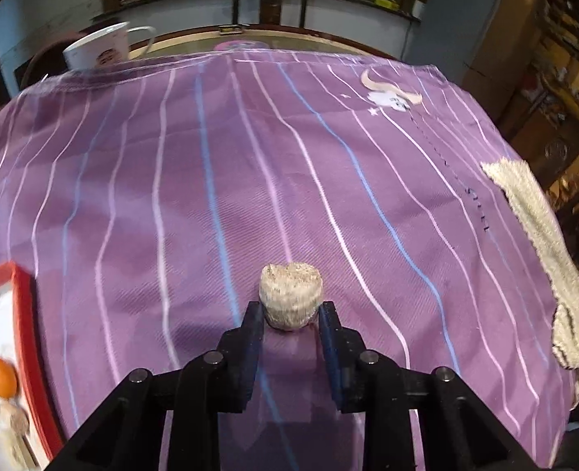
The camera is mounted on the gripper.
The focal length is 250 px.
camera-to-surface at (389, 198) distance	7.9 in.
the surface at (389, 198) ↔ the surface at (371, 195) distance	0.7 in.
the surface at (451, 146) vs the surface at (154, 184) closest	The surface at (154, 184).
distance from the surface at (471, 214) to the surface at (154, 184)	11.4 in.
